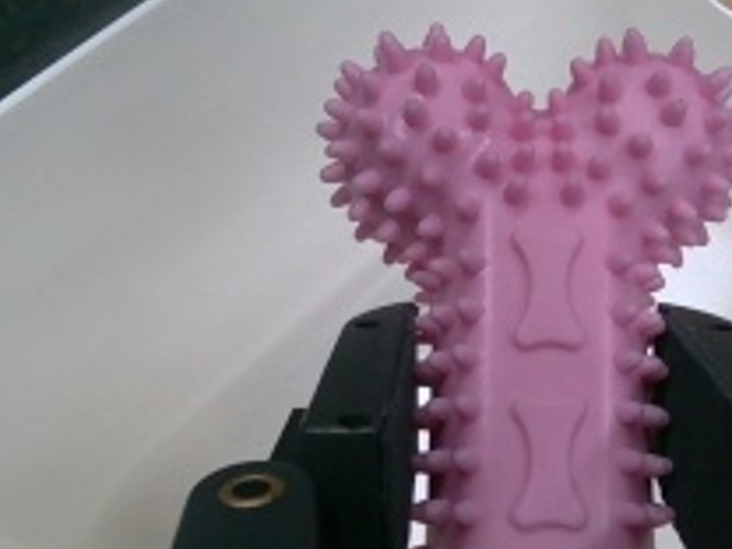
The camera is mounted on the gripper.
camera range to the pink spiked bone-shaped toy at (543, 392) ... 7.5 cm
camera range to point (571, 167) ... 8.3 cm
camera range to point (72, 501) ... 23.6 cm
camera range to point (135, 272) ... 20.7 cm
camera range to point (642, 160) ... 8.2 cm
camera range to point (36, 459) ... 21.5 cm
depth to point (54, 392) ... 21.0 cm
